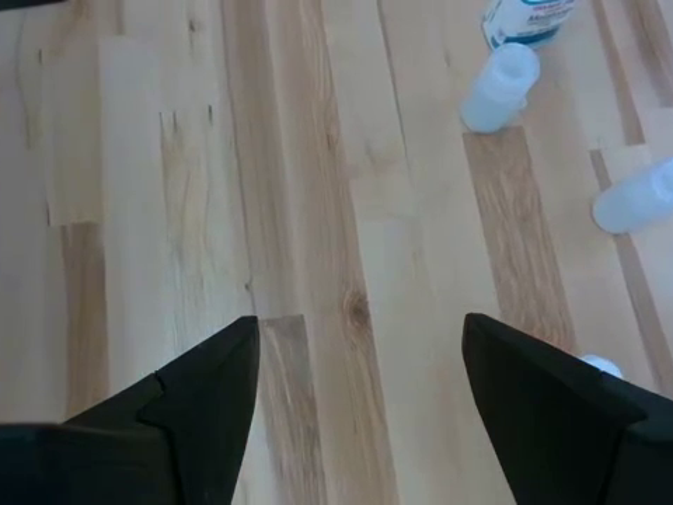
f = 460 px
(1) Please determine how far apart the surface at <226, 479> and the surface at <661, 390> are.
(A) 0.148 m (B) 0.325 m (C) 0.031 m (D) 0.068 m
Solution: (B)
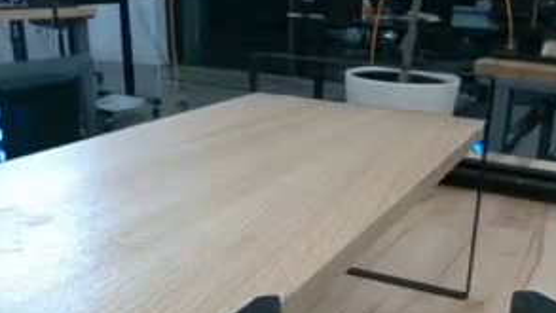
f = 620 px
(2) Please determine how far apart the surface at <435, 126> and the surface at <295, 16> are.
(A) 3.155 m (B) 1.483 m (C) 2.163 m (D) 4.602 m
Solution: (D)
